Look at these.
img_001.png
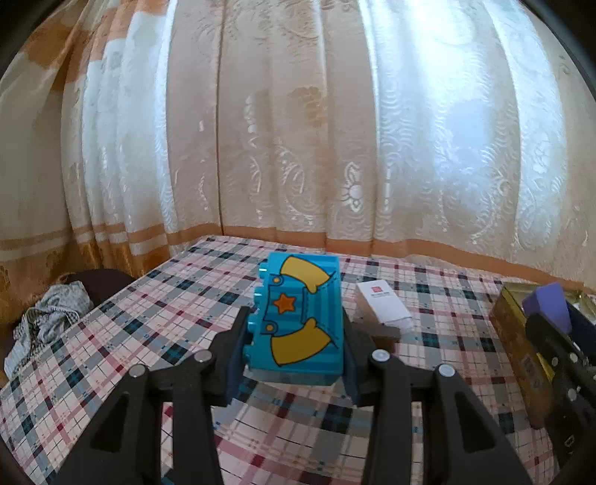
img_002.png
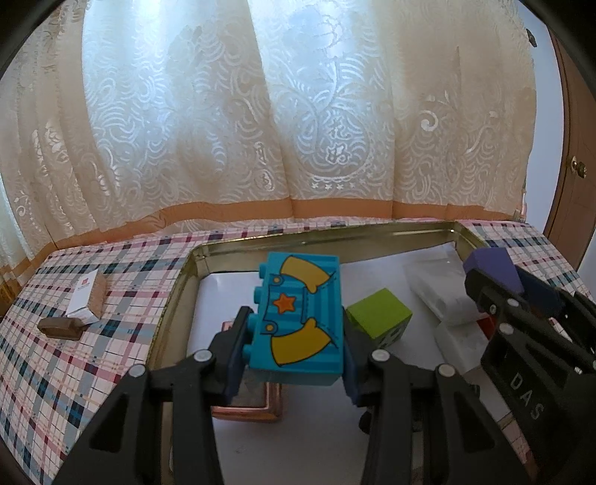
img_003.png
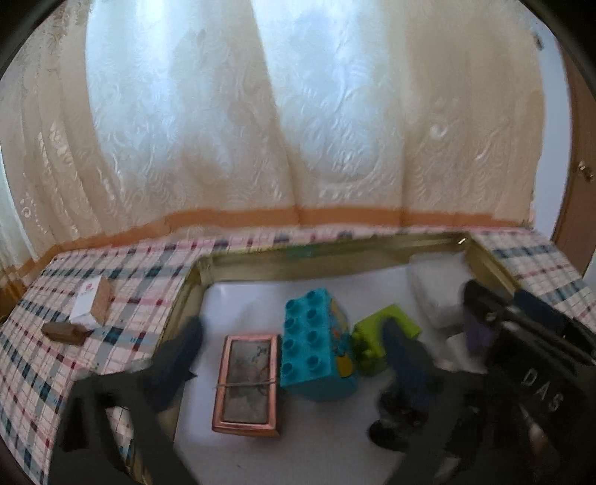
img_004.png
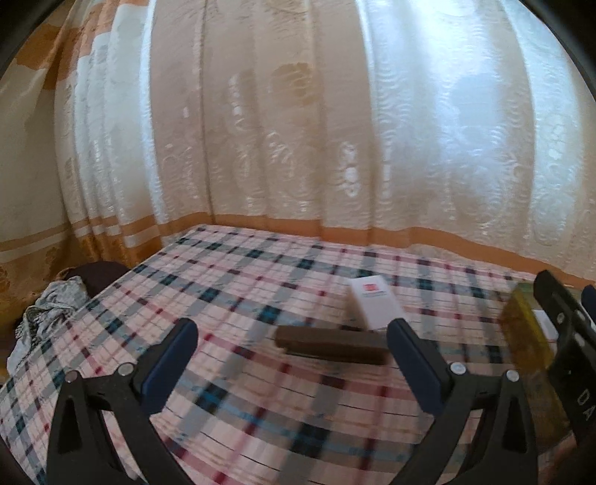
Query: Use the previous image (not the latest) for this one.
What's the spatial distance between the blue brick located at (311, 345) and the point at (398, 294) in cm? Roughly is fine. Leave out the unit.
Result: 12
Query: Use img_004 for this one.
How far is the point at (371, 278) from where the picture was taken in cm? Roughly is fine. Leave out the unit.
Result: 24
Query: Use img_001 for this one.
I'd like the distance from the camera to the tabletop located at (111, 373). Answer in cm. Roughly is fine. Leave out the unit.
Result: 16
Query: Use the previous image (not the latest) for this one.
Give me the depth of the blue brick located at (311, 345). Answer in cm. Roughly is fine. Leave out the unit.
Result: 12
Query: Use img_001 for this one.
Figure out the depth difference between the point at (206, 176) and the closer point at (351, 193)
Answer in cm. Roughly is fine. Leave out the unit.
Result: 8
